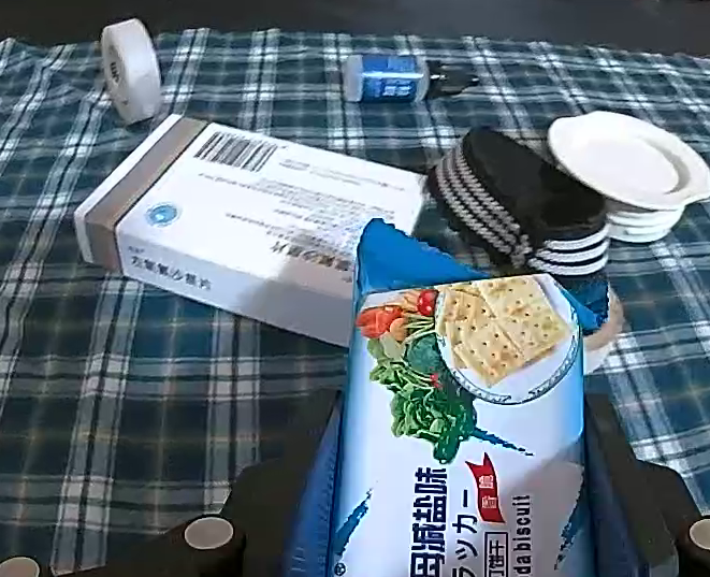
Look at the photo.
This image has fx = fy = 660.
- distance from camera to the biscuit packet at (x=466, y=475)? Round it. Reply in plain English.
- Somewhere near 10 centimeters.
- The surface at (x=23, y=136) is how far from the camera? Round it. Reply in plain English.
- It's 26 centimeters away.
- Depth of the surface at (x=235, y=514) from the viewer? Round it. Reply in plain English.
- It's about 9 centimeters away.
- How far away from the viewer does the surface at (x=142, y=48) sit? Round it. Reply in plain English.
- It's about 24 centimeters away.
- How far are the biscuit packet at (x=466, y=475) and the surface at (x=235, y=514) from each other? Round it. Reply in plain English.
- About 4 centimeters, straight-line.
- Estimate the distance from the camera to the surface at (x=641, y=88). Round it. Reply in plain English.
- Roughly 31 centimeters from the viewpoint.
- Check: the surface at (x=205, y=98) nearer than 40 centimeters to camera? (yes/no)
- Yes
